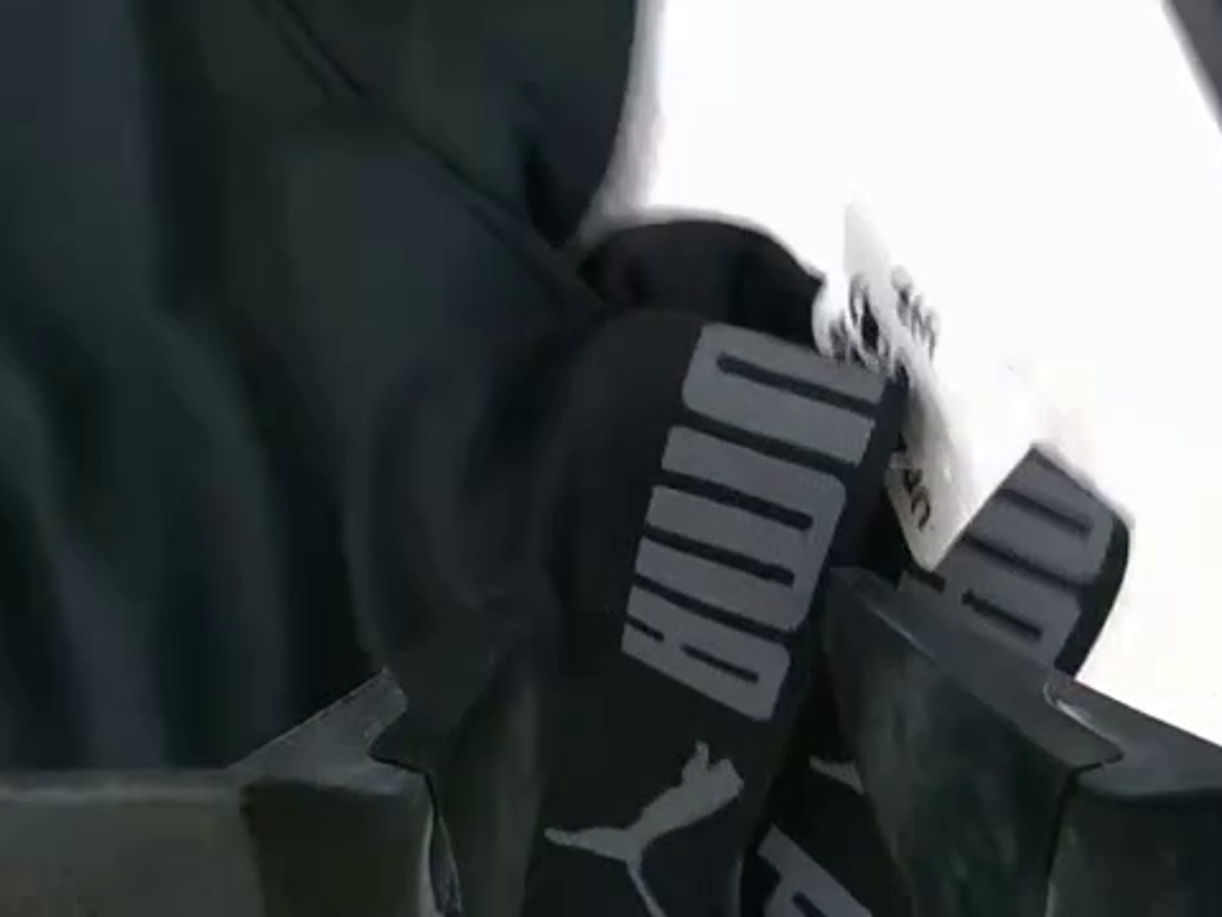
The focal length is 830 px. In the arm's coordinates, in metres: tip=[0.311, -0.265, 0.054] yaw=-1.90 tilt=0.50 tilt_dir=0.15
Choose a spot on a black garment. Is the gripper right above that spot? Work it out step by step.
Black garment: pixel (194, 306)
Going straight down, the gripper lands at: (704, 603)
Gap right in the image ≈ -0.123 m
Gap up in the image ≈ 0.064 m
Image right, in the arm's axes = (cos(yaw), sin(yaw)) = (cos(-1.90), sin(-1.90)) = (-0.323, -0.946)
Image up, in the arm's axes = (-sin(yaw), cos(yaw)) = (0.946, -0.323)
Move = gap right × image right + gap up × image up = -0.123 × (-0.323, -0.946) + 0.064 × (0.946, -0.323) = (0.100, 0.096) m
Goal = tip + move = (0.311, -0.265) + (0.100, 0.096) = (0.411, -0.169) m
Length of the move = √(0.100² + 0.096²) = 0.139 m
Lined up (within 0.02 m)? 0.139 ≥ 0.02, so no
